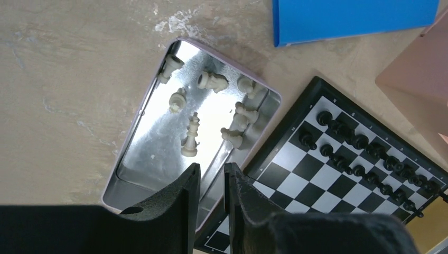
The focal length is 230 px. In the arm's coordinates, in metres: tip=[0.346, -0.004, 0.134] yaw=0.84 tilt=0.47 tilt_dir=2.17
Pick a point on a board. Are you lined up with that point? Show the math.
Board: at (310, 182)
Going straight down, the gripper lands at: (207, 113)
Offset right in the picture ≈ 0.131 m
Offset up in the picture ≈ -0.095 m
Picture right, in the arm's axes = (cos(yaw), sin(yaw)) = (cos(0.84), sin(0.84)) = (0.667, 0.745)
Picture up, in the arm's axes = (-sin(yaw), cos(yaw)) = (-0.745, 0.667)
Move = offset right * picture right + offset up * picture up = 0.131 * (0.667, 0.745) + (-0.095) * (-0.745, 0.667) = (0.158, 0.034) m
New position = tip + move = (0.346, -0.004) + (0.158, 0.034) = (0.504, 0.030) m
Length of the move = sqrt(0.158^2 + 0.034^2) = 0.162 m
Lined up (within 0.02 m)? 0.162 >= 0.02, so no
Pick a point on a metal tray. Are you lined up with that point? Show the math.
Metal tray: at (151, 163)
Going straight down, the gripper lands at: (207, 113)
Offset right in the picture ≈ -0.069 m
Offset up in the picture ≈ -0.062 m
Picture right, in the arm's axes = (cos(yaw), sin(yaw)) = (cos(0.84), sin(0.84)) = (0.667, 0.745)
Picture up, in the arm's axes = (-sin(yaw), cos(yaw)) = (-0.745, 0.667)
Move = offset right * picture right + offset up * picture up = -0.069 * (0.667, 0.745) + (-0.062) * (-0.745, 0.667) = (0.000, -0.093) m
New position = tip + move = (0.346, -0.004) + (0.000, -0.093) = (0.346, -0.097) m
Length of the move = sqrt(0.000^2 + (-0.093)^2) = 0.093 m
Lined up (within 0.02 m)? 0.093 >= 0.02, so no
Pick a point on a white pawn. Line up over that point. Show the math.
White pawn: at (175, 63)
Going straight down, the gripper lands at: (207, 113)
Offset right in the picture ≈ -0.030 m
Offset up in the picture ≈ 0.056 m
Picture right, in the arm's axes = (cos(yaw), sin(yaw)) = (cos(0.84), sin(0.84)) = (0.667, 0.745)
Picture up, in the arm's axes = (-sin(yaw), cos(yaw)) = (-0.745, 0.667)
Move = offset right * picture right + offset up * picture up = -0.030 * (0.667, 0.745) + 0.056 * (-0.745, 0.667) = (-0.062, 0.015) m
New position = tip + move = (0.346, -0.004) + (-0.062, 0.015) = (0.284, 0.011) m
Length of the move = sqrt((-0.062)^2 + 0.015^2) = 0.064 m
Lined up already (within 0.02 m)? 0.064 >= 0.02, so no
